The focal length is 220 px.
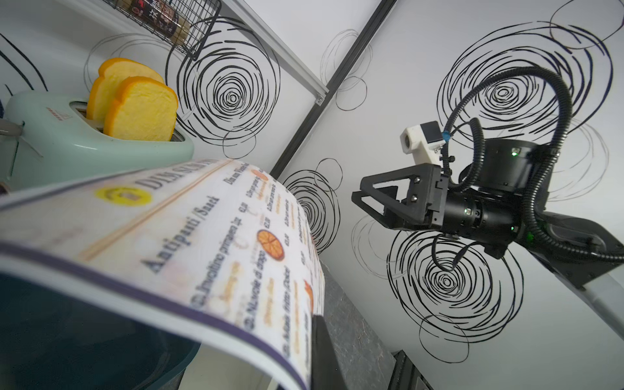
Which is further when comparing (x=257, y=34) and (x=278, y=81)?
(x=278, y=81)

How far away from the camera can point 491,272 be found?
1.816 feet

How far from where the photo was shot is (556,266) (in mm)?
246

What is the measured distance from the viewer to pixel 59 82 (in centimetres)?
39.0

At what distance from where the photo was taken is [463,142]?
1.891 ft

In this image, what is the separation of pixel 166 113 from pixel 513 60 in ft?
2.56

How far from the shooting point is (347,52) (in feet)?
2.44

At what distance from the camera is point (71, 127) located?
10.57 inches

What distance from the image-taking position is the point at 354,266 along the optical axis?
74.2 centimetres

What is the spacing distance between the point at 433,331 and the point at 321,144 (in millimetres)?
658

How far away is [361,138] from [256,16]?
438mm

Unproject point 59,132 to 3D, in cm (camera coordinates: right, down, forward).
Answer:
(-29.3, -7.1, 25.5)

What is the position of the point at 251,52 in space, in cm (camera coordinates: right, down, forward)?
(-15.2, -35.5, 56.9)

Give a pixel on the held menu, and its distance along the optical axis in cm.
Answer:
(202, 242), 7.1 cm

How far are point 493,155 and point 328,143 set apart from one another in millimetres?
594

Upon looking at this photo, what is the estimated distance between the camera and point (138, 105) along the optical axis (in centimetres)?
31.9

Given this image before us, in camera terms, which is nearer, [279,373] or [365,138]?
[279,373]

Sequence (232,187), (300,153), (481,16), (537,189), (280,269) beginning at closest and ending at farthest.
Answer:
(280,269) < (232,187) < (537,189) < (481,16) < (300,153)
